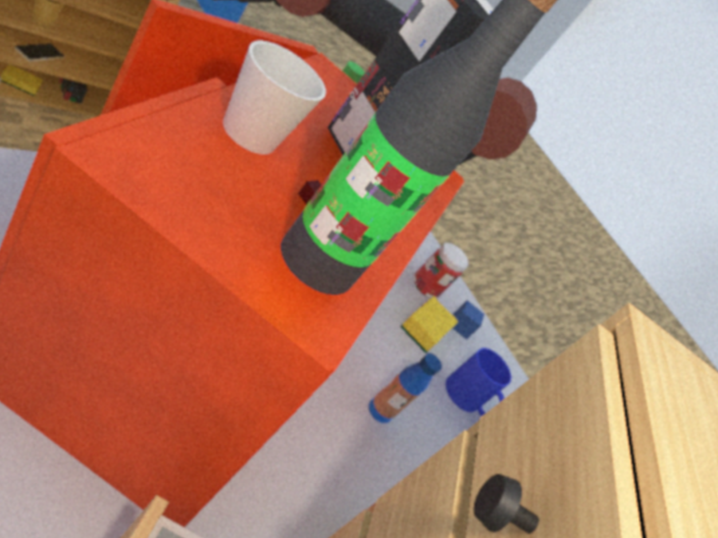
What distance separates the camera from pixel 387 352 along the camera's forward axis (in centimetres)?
105.8

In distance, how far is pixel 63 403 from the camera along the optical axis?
0.640m

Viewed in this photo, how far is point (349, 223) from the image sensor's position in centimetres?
51.5

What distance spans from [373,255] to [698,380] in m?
0.274

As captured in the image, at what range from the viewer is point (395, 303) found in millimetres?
1160

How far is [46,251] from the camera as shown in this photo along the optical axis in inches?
21.84

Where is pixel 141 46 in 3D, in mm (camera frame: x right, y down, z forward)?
(-244, -252, 761)

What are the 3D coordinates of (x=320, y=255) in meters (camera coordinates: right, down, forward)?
(-0.032, -0.011, 0.539)

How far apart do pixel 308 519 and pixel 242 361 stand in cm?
33.0

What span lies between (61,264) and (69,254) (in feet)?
0.053

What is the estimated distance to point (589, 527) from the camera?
0.268m

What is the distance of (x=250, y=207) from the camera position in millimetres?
586

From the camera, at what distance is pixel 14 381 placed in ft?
2.138

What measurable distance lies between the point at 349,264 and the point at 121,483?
34.4cm

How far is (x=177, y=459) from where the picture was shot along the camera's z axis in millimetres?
620

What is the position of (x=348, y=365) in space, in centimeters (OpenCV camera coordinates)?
(-1.5, 14.9, 98.6)
